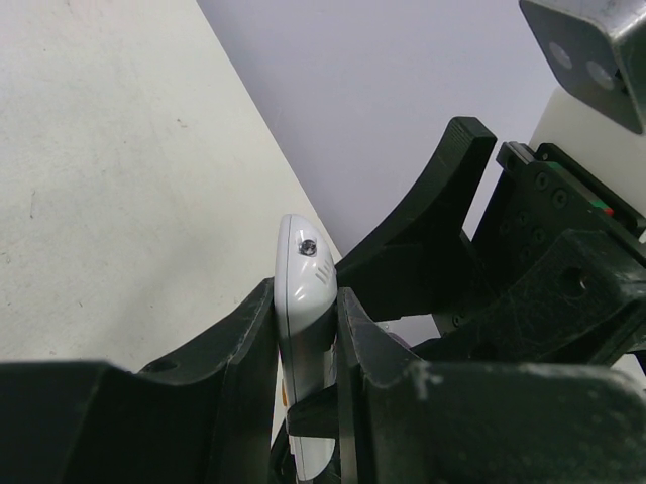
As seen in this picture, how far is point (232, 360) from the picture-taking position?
7.8 cm

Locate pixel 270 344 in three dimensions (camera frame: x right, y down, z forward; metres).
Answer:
(-0.015, 0.029, 0.118)

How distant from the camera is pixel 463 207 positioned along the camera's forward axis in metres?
0.16

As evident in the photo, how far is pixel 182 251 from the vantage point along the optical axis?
37.6cm

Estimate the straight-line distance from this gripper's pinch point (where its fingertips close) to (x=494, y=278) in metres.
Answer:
0.07

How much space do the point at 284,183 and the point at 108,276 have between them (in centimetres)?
32.7

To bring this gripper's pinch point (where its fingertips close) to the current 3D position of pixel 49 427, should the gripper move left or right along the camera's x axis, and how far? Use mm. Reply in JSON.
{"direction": "left", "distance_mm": 16}

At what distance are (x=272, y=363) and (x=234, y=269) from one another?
0.32 metres

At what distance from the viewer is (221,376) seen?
6.7 centimetres

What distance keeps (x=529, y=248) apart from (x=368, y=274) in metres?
0.06

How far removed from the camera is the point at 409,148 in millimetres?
590

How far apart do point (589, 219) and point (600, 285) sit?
30mm

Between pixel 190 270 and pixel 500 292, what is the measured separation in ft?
0.98

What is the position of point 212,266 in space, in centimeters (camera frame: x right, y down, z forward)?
(-11.0, 2.0, 40.4)

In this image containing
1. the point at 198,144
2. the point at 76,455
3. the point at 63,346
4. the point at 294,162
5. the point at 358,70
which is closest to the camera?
the point at 76,455

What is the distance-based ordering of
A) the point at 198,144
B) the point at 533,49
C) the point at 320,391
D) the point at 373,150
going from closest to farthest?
the point at 320,391 < the point at 198,144 < the point at 533,49 < the point at 373,150

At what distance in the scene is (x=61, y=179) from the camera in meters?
0.30

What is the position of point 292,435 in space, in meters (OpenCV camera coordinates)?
(-0.011, 0.070, 0.147)

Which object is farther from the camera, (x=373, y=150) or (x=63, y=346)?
(x=373, y=150)

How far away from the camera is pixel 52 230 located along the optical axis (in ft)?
0.92

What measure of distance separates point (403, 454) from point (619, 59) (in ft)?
0.34

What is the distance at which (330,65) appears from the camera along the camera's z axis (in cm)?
56.7

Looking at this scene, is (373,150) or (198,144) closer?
(198,144)

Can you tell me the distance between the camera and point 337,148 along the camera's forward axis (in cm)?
61.9

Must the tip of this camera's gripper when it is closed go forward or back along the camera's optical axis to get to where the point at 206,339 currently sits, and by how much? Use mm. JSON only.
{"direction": "back", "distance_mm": 59}

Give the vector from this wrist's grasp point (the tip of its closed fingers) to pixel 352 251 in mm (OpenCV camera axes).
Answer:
(19, -15, 27)

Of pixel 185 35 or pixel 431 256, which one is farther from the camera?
pixel 185 35
